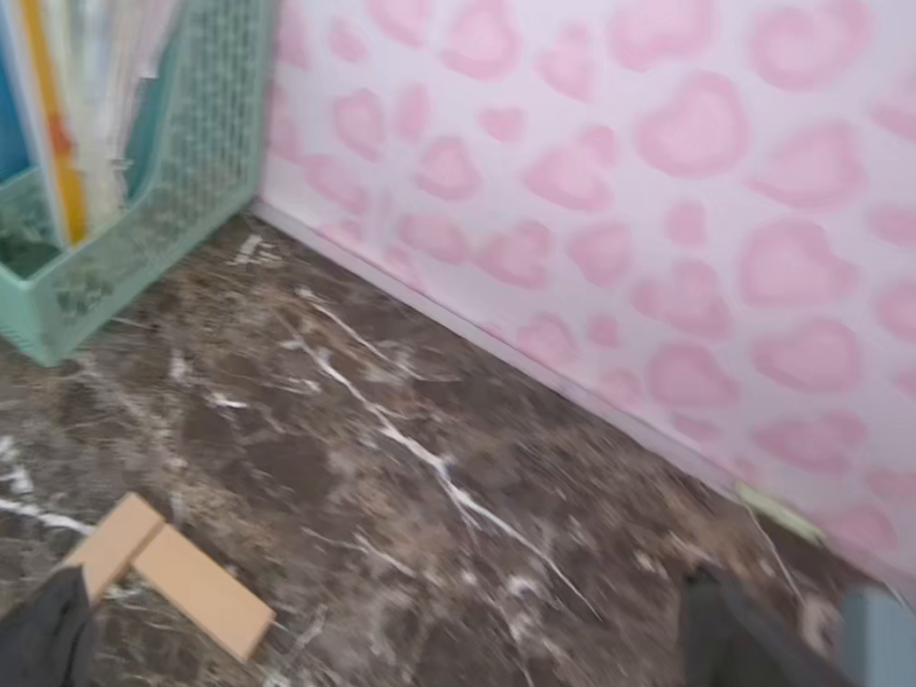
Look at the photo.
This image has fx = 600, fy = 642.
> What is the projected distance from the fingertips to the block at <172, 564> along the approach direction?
19 centimeters.
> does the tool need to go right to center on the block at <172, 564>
Nope.
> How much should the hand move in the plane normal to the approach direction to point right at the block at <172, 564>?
Left by 13 centimeters / down by 24 centimeters.
